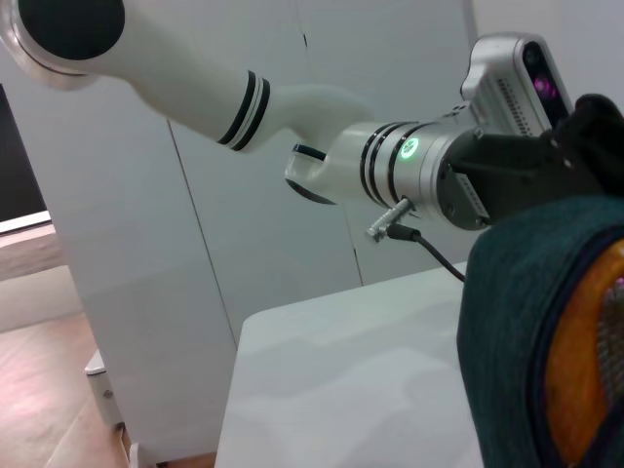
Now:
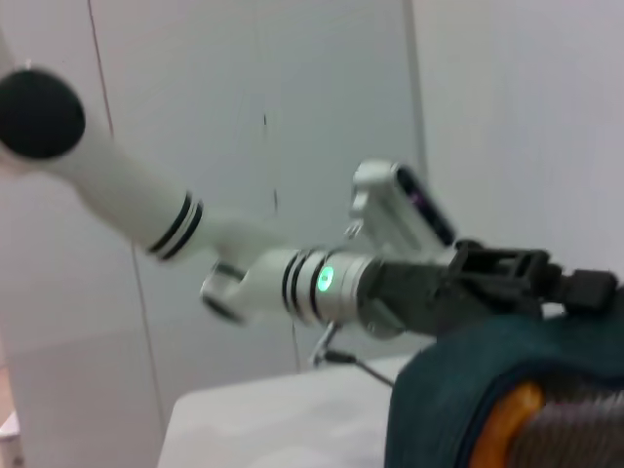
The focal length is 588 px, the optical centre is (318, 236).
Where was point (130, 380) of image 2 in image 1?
[200, 311]
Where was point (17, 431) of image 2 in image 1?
[102, 367]
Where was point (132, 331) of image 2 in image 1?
[195, 263]
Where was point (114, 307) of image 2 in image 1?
[176, 242]
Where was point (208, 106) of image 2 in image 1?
[240, 26]
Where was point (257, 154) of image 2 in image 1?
[297, 71]
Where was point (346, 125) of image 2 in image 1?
[387, 27]
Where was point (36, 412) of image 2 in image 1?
[117, 348]
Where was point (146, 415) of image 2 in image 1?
[220, 342]
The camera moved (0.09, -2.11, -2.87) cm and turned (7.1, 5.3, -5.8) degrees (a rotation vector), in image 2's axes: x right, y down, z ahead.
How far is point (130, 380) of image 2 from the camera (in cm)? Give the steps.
In image 1: (200, 311)
Lens distortion: small
Corrected for the turn = (200, 311) rotated by (-7.1, -5.3, 5.8) degrees = (128, 373)
Disparity in y = 373 - 380 = -7 px, too small to triangulate
Depth ≈ 149.9 cm
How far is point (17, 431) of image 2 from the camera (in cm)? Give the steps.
In image 1: (102, 367)
Lens distortion: small
Corrected for the turn = (102, 367) rotated by (-7.1, -5.3, 5.8) degrees = (12, 426)
Disparity in x = 12 - 17 = -5 px, too small to triangulate
Depth ≈ 152.2 cm
